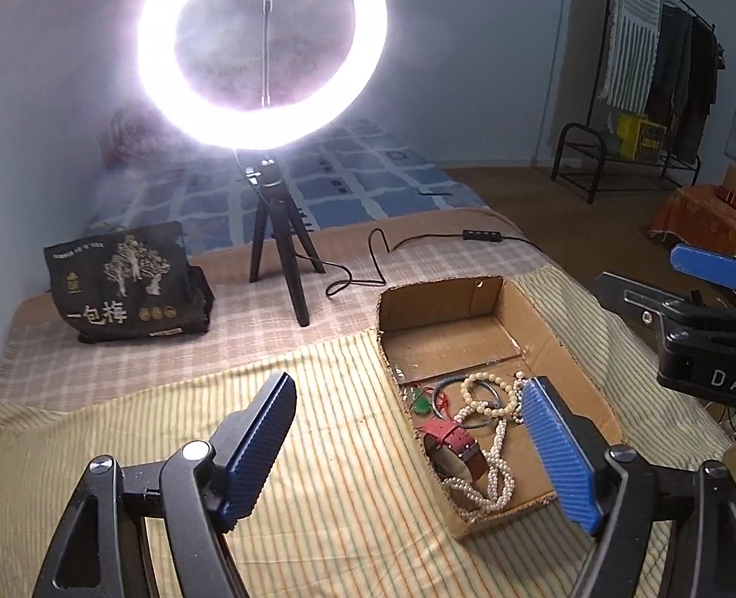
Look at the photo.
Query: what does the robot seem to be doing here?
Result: sorting or picking up jewelry
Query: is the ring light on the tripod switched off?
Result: no, the ring light is switched on and shining brightly.
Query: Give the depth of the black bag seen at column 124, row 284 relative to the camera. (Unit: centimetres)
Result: 37.4 centimeters.
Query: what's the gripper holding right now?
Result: it doesn't seem to be holding anything, its jaws are open.
